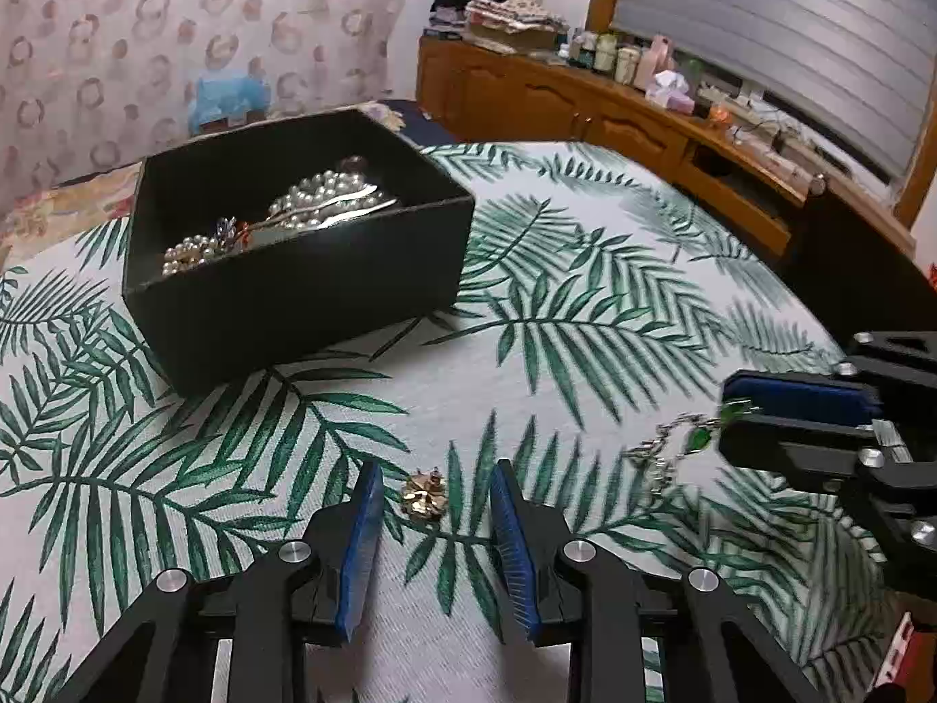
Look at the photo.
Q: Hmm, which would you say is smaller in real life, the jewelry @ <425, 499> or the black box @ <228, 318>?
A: the jewelry
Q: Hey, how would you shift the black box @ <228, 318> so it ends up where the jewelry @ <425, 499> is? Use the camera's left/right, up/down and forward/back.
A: right: 2.6 inches, then down: 2.3 inches, then forward: 0.1 inches
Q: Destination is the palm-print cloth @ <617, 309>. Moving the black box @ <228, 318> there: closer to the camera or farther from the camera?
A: farther
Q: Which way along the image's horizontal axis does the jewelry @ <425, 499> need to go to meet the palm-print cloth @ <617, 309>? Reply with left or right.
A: right
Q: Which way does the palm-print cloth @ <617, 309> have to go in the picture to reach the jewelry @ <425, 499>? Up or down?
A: down
